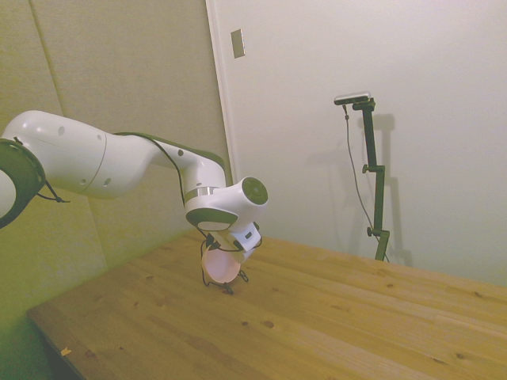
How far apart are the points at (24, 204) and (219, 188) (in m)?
0.36
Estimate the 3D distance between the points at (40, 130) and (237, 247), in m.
0.48
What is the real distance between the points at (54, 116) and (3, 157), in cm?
11.0
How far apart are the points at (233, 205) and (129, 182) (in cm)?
22.0
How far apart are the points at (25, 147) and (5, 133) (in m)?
0.04
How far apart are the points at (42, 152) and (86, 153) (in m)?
0.05
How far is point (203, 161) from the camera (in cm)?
68.3
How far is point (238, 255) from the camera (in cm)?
81.4
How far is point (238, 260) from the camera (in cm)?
82.3
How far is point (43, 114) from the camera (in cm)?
42.5
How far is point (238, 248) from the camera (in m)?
0.77
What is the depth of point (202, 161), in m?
0.68
